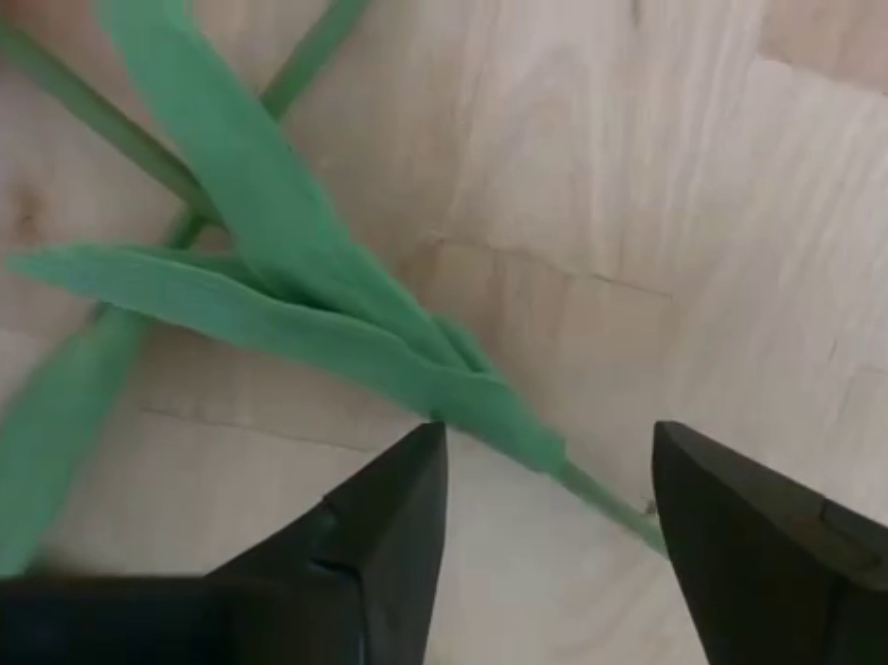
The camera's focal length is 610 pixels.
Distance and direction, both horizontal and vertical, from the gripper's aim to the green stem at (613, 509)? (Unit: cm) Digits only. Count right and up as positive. 1.6, -2.6
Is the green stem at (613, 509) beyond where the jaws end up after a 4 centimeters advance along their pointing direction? No.
